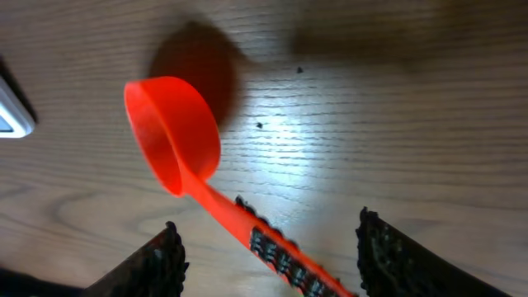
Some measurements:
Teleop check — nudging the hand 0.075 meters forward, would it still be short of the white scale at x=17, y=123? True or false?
true
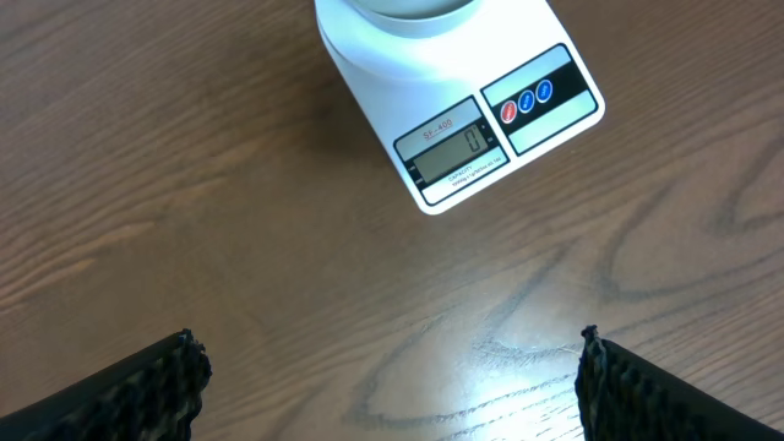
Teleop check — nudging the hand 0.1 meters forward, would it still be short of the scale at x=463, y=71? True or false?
true
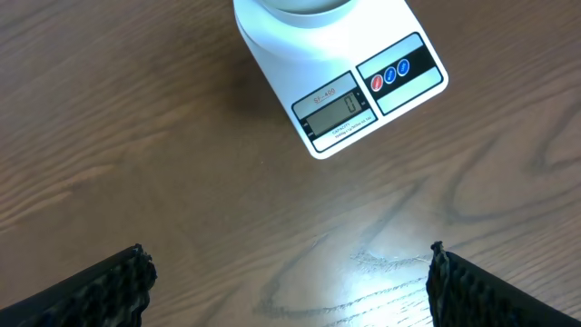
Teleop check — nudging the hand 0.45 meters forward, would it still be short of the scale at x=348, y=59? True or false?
false
